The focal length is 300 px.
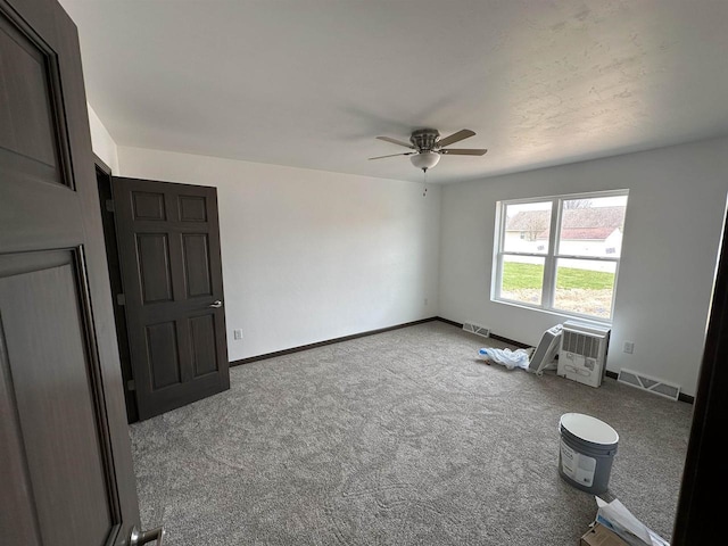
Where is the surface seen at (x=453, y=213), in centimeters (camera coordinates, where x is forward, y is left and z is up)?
(512, -154, 103)

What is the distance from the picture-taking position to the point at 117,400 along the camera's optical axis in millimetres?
752

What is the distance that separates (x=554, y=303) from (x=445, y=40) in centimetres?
364

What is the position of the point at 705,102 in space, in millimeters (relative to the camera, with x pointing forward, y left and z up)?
(1939, -2228, 1108)

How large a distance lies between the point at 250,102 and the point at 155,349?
2.23 meters

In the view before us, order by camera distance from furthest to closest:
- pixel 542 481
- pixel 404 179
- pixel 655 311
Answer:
pixel 404 179
pixel 655 311
pixel 542 481

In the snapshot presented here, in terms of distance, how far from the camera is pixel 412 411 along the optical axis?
2.75 m

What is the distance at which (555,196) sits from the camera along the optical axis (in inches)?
148

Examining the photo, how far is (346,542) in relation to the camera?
159 centimetres

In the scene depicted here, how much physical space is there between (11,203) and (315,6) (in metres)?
1.26

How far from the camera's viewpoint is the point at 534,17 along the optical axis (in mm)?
1222

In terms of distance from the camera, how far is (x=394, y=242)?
4879 millimetres

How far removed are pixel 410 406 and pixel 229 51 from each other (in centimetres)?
293

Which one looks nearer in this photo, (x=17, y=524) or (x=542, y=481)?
(x=17, y=524)

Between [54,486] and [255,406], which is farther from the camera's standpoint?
[255,406]

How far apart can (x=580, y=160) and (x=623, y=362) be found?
231cm

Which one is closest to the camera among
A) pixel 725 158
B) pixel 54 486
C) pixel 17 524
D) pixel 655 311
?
pixel 17 524

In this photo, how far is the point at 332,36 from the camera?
1350mm

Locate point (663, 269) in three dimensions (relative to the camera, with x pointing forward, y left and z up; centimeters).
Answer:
(298, -300, 4)

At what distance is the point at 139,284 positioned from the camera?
8.31 feet

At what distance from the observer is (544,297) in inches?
157

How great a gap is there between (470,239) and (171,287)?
417 centimetres
